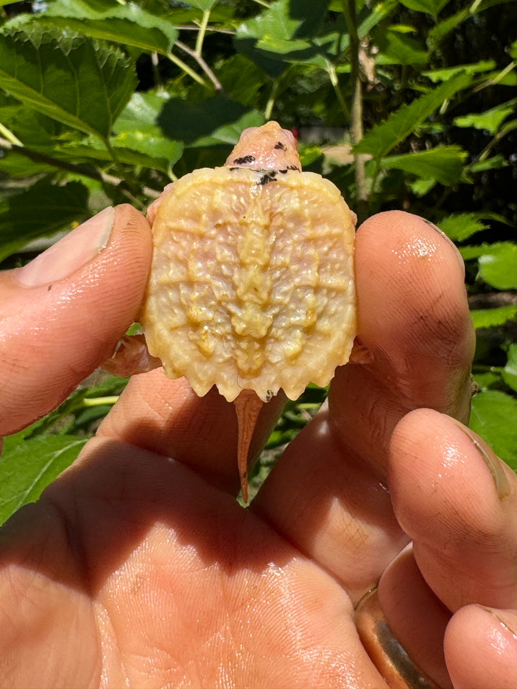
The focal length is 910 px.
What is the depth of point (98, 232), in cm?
10.7
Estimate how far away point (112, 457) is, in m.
0.133
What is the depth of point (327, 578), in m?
0.131
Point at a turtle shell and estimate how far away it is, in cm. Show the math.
Pixel: (252, 280)
Edges: (231, 400), (258, 171)
Apparent size = sqrt((258 - 231)^2 + (400 - 171)^2) = 231 px
Actual size ≈ 2.9 cm
Depth = focal length * actual size / apparent size = 910 * 2.9 / 231 = 11.4 cm
